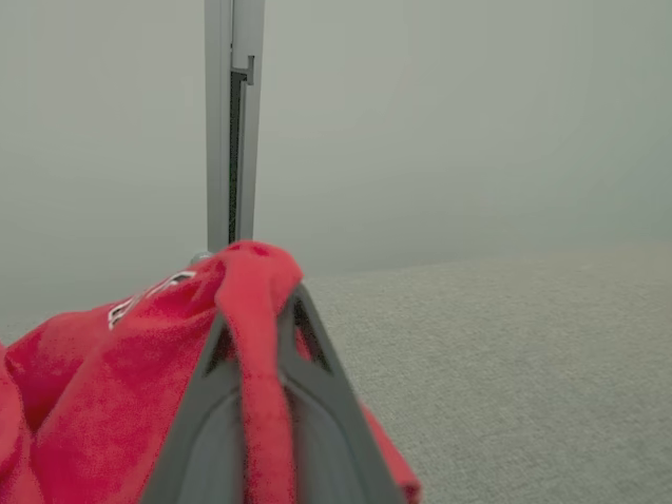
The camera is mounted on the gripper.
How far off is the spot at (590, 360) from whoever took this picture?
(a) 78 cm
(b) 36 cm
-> (b)
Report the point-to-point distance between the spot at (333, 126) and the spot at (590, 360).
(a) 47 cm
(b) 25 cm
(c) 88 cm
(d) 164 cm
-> (a)
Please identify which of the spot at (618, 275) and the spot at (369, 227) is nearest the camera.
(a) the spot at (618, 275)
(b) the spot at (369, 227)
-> (a)
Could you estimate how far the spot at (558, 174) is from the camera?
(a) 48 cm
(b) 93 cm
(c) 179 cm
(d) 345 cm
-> (b)
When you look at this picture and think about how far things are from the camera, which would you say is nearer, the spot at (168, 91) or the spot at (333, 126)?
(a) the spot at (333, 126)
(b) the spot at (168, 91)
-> (b)
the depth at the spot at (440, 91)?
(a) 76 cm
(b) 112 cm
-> (a)
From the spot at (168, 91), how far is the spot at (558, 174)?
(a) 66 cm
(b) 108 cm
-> (a)
